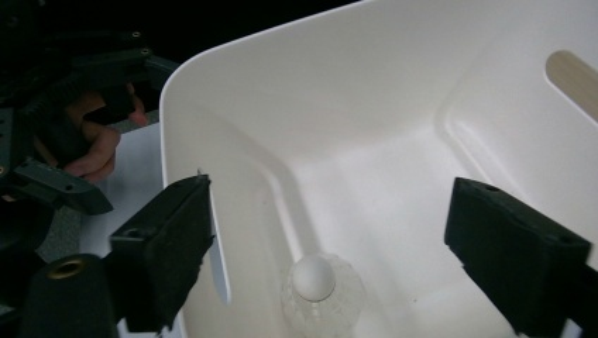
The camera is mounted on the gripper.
1. What's the z-distance of the cream plastic bin seen at (395, 120) from the camera (mm)? Reply in plain English.
About 286 mm.
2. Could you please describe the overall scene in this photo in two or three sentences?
The view looks down into a cream plastic bin with rounded corners and an elongated handle opening in one side. A clear, rounded object with a whitish knob-like top rests inside it, between two black gripper jaws. At the left, a hand and some dark mechanical parts can be seen against a dark background.
3. Tell me how far into the scene point (69, 59) sits, measured from the camera. I need it in mm. Reply in plain English.
Around 196 mm.
4. Next, the distance between point (169, 72) and the cream plastic bin seen at (395, 120). I need it in mm. Reply in plain English.
roughly 195 mm
5. Guess how far point (298, 90) is from the lens. I need it in mm. Reply in plain English.
Roughly 226 mm.
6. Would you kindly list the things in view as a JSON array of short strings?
["cream plastic bin", "clear rounded object with a whitish top", "black gripper jaws", "hand", "dark mechanical parts"]
